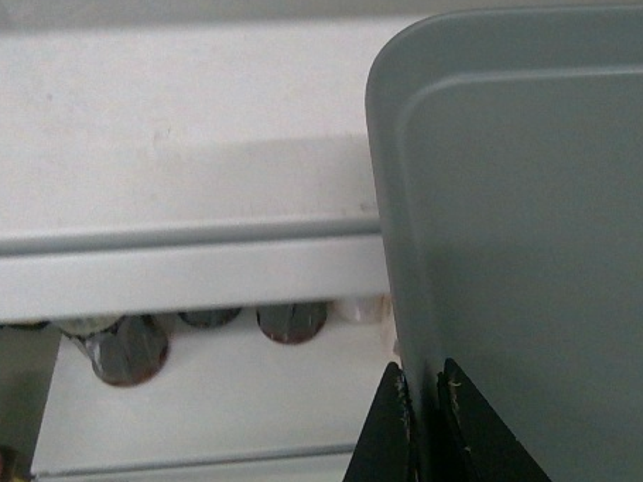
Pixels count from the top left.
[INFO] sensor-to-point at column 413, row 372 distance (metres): 0.095
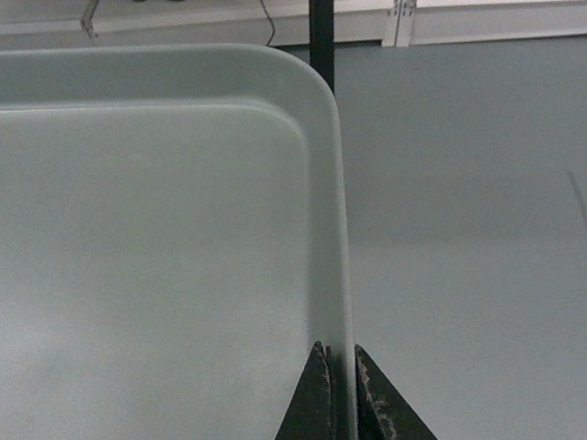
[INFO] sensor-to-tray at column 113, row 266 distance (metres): 0.119
